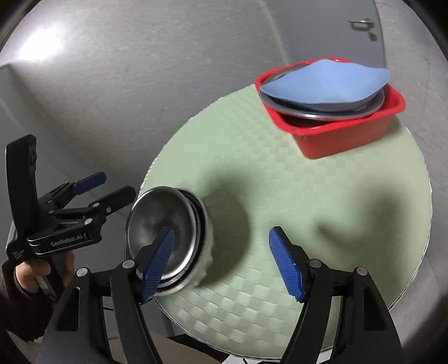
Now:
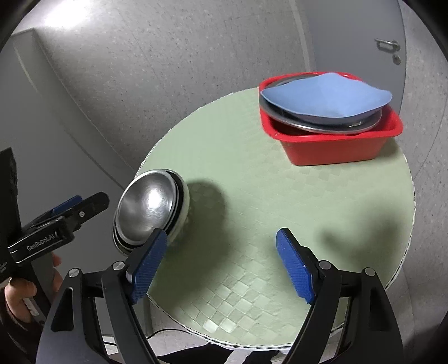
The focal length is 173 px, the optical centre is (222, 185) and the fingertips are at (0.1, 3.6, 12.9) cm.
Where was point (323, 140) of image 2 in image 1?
[339, 128]
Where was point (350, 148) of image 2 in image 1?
[361, 131]
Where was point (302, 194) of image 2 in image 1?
[325, 187]
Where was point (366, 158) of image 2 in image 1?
[376, 138]
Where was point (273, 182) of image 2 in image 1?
[293, 180]
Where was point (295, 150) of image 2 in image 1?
[310, 142]
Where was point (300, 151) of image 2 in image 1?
[315, 143]
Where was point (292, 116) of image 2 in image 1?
[304, 107]
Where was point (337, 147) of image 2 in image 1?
[350, 133]
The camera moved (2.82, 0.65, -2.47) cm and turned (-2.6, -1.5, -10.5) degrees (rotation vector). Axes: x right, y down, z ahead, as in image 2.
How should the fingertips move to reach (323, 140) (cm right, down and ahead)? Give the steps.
Same point in image 1: (339, 128)
Lens distortion: too large to triangulate
Depth ≈ 16.7 cm
Right of the camera ≈ 11.4 cm
Down from the camera ≈ -5.0 cm
Offset = (right, down, depth) - fingertips = (11.4, -5.0, 16.7) - (0.1, 3.6, 12.9) = (11.3, -8.6, 3.8) cm
Between the fingers? no
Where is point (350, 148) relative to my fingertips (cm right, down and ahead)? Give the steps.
Same point in image 1: (361, 131)
Lens distortion: too large to triangulate
Depth ≈ 17.8 cm
Right of the camera ≈ 16.9 cm
Down from the camera ≈ -4.8 cm
Offset = (right, down, depth) - fingertips = (16.9, -4.8, 17.8) - (0.1, 3.6, 12.9) = (16.8, -8.4, 4.9) cm
Between the fingers? no
